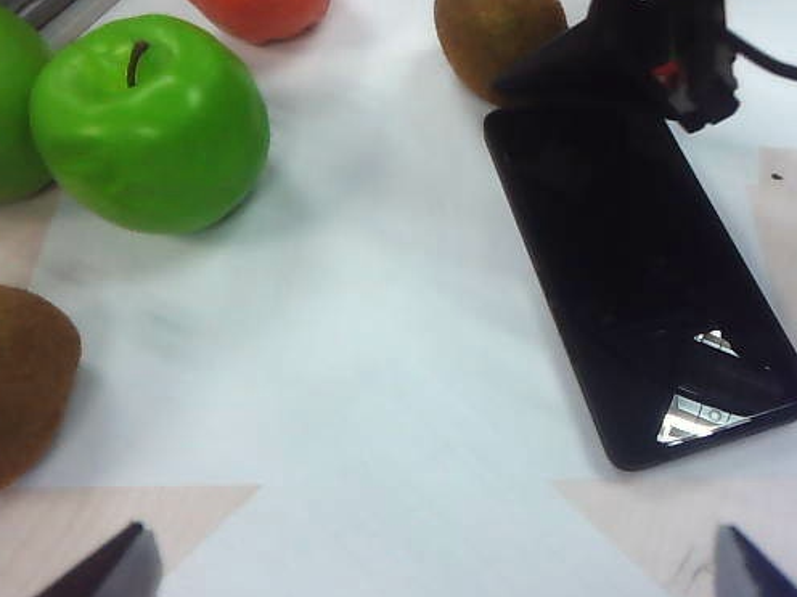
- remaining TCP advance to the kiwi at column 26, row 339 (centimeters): 12.6
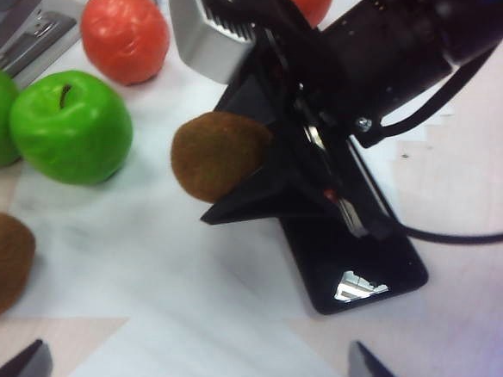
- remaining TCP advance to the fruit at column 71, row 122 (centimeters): 17.9
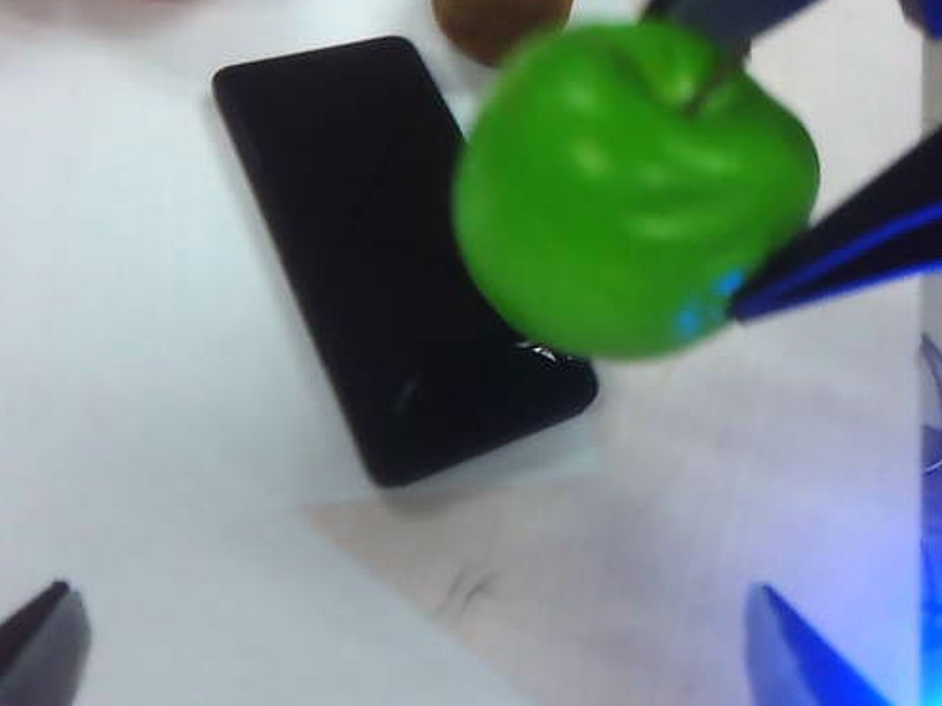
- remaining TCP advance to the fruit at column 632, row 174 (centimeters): 9.6
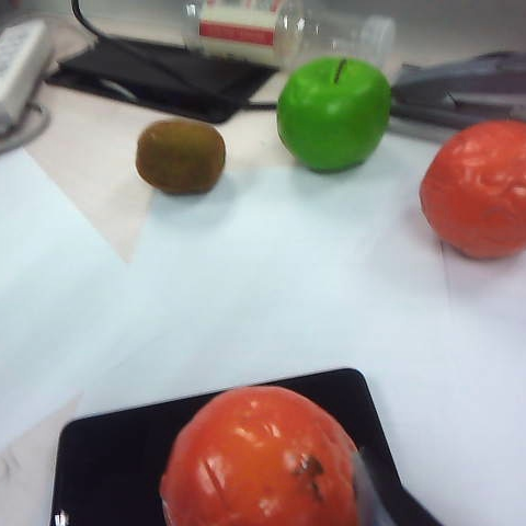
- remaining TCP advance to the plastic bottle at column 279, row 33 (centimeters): 43.4
